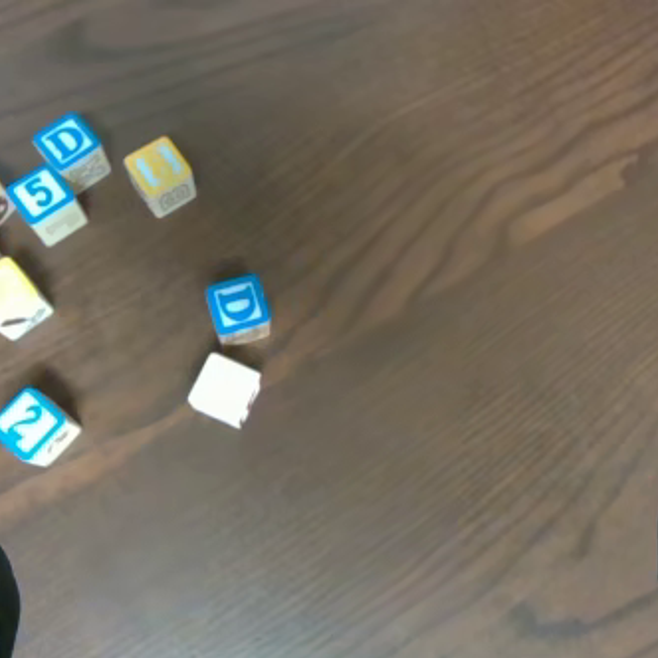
Could you tell me how far to the left or right the pale yellow-faced cube at (161,177) is from the fingers? A rough figure will do. Reply in plain English. Roughly 4 inches to the left.
From the tips of the fingers, how far forward along the approach axis is the blue-faced cube at (34,429)? A rough figure will do. Reply in plain English. 9 inches.
How far laterally do the gripper fingers have to travel to be aligned with the blue-faced cube at (34,429)? A rough figure will do. Reply in plain English. Close to 6 inches to the left.
